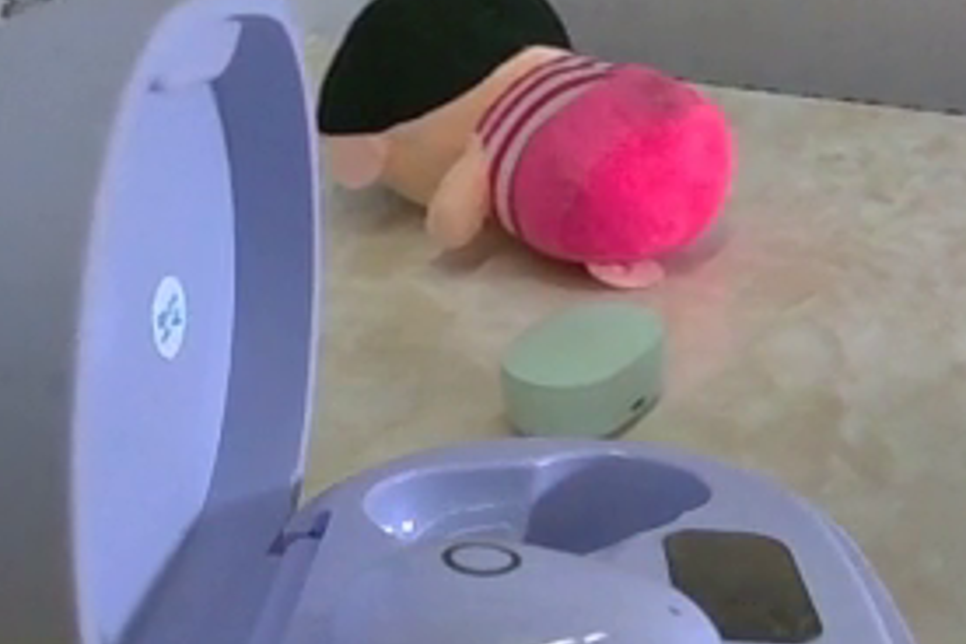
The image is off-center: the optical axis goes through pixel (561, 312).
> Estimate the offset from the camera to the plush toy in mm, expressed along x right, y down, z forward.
[-38, -79, 533]
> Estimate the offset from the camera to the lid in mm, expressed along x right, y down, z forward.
[-27, -3, 96]
